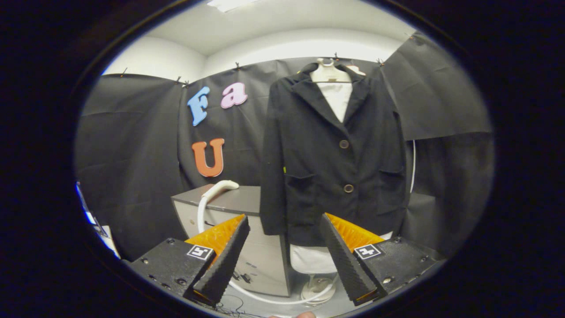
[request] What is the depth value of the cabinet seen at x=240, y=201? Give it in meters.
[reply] ~0.473 m.
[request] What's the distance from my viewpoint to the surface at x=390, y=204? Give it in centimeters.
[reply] ~29.5 cm.
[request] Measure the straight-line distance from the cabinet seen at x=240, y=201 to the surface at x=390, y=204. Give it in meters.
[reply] ~0.487 m.
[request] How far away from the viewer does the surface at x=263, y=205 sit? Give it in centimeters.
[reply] ~36.0 cm.
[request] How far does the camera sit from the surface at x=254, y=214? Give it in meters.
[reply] ~0.385 m.
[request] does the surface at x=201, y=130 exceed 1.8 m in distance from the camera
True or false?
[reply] False.
